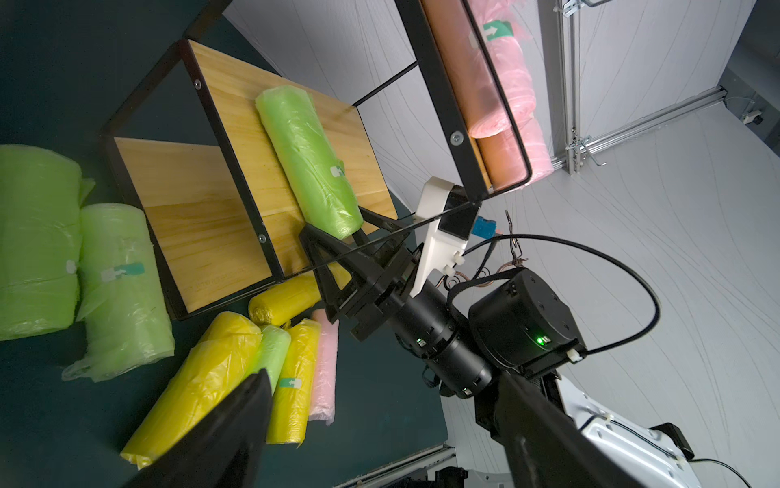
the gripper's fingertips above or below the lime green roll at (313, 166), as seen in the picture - Below.
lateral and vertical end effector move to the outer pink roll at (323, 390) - Left by 8.8 centimetres; down by 27.1 centimetres.
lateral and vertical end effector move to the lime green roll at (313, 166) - Left by 7.0 centimetres; up by 2.5 centimetres.
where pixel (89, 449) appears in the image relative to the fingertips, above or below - Below.
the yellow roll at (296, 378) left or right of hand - Left.
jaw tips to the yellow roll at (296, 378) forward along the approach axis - 17.8 centimetres.
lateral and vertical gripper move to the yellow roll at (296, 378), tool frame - Left by 11.7 centimetres; down by 23.0 centimetres.
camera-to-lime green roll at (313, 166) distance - 26.2 centimetres.
